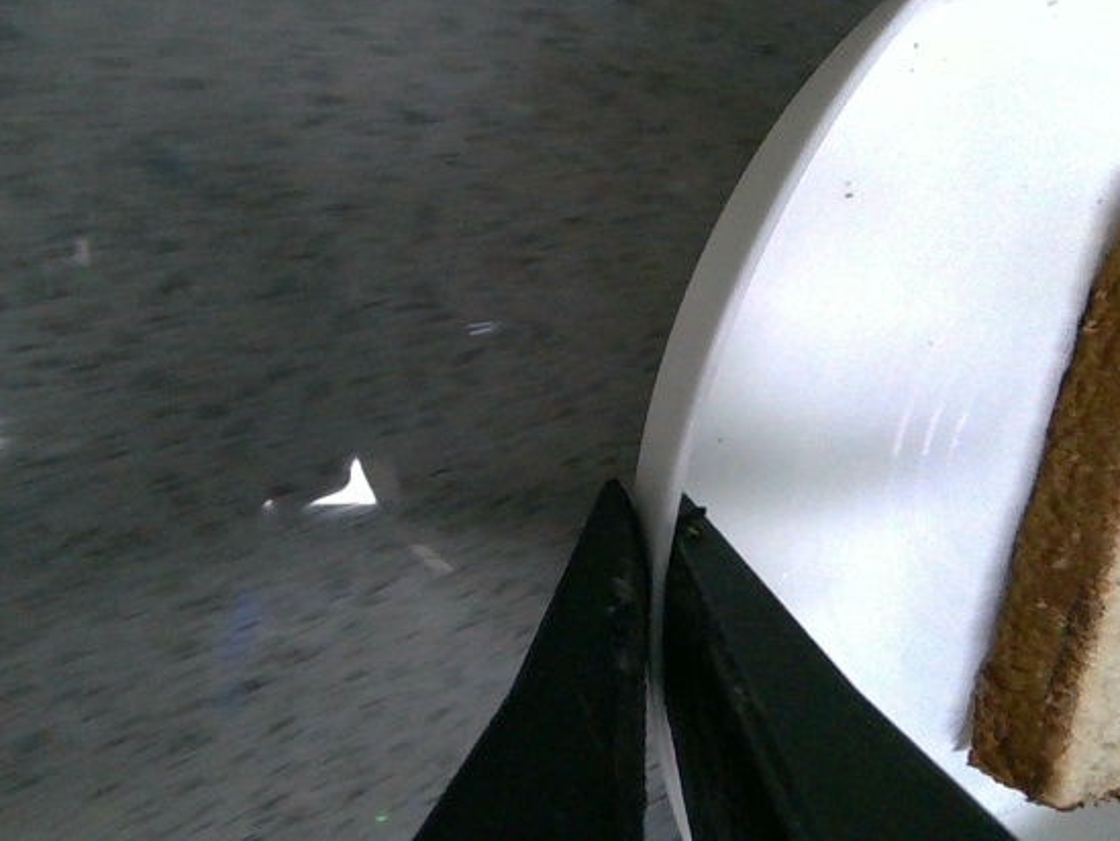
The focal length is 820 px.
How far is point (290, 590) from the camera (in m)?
0.132
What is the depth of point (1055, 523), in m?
0.148
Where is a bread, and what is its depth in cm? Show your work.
Position in the image: (1106, 535)
Endpoints: (1089, 297), (1089, 801)
Apparent size = 801 - 297 = 504 px
Real size ~ 9.3 cm
Depth = focal length * real size / apparent size = 820 * 9.3 / 504 = 15.1 cm
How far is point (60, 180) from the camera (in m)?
0.111
